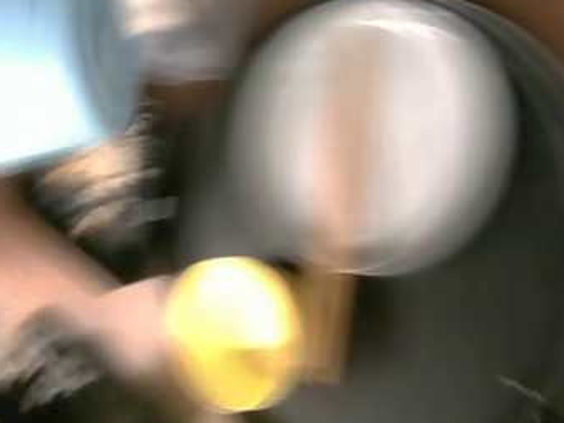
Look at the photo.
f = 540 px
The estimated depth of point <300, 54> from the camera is 42.0 cm.
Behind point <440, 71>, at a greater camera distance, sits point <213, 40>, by 13.3 cm.
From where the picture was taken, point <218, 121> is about 47.9 cm away.
